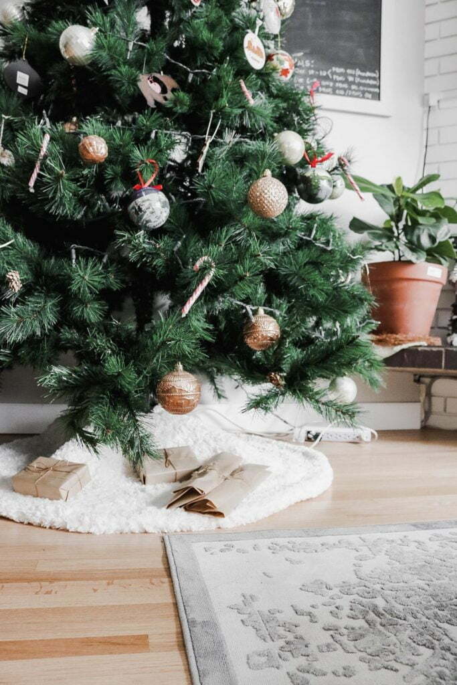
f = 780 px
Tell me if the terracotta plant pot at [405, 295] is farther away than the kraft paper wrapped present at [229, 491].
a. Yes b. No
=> a. Yes
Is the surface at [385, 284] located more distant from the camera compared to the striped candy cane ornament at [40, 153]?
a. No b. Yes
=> b. Yes
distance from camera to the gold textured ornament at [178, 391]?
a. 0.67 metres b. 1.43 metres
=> b. 1.43 metres
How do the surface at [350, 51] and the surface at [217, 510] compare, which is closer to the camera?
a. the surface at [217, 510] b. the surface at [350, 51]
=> a. the surface at [217, 510]
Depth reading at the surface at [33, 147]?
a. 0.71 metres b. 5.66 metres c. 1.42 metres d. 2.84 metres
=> c. 1.42 metres
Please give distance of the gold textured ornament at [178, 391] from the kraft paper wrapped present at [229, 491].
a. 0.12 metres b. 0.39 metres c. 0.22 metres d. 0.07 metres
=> c. 0.22 metres
